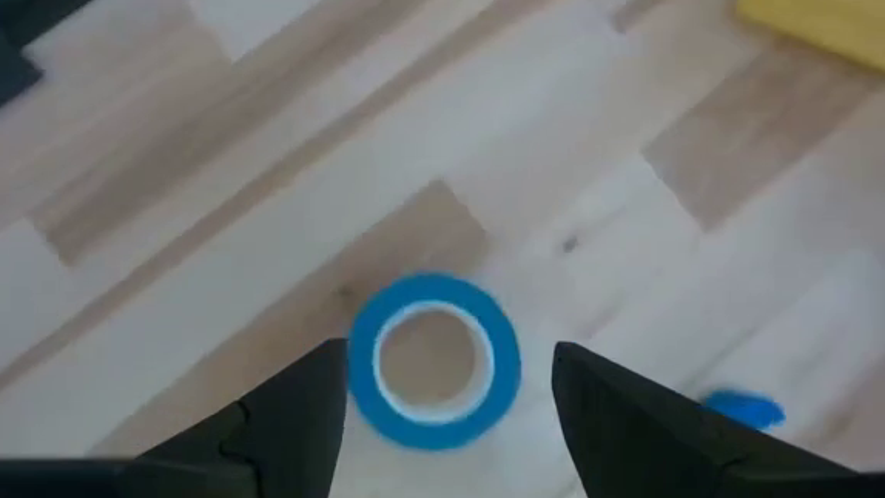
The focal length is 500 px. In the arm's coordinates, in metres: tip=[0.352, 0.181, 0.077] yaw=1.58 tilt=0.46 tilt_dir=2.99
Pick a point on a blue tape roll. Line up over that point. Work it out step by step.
Blue tape roll: pixel (429, 290)
Where the gripper would land: (413, 342)
Offset right in the picture ≈ 0.003 m
Offset up in the picture ≈ 0.019 m
Picture right, in the arm's axes = (cos(yaw), sin(yaw)) = (cos(1.58), sin(1.58)) = (-0.009, 1.000)
Picture up, in the arm's axes = (-sin(yaw), cos(yaw)) = (-1.000, -0.009)
Move = offset right * picture right + offset up * picture up = 0.003 * (-0.009, 1.000) + 0.019 * (-1.000, -0.009) = (-0.019, 0.003) m
Goal = tip + move = (0.352, 0.181) + (-0.019, 0.003) = (0.333, 0.184) m
Distance to move = sqrt((-0.019)^2 + 0.003^2) = 0.019 m
Lined up to begin with (within 0.02 m)? 0.019 < 0.02, so yes
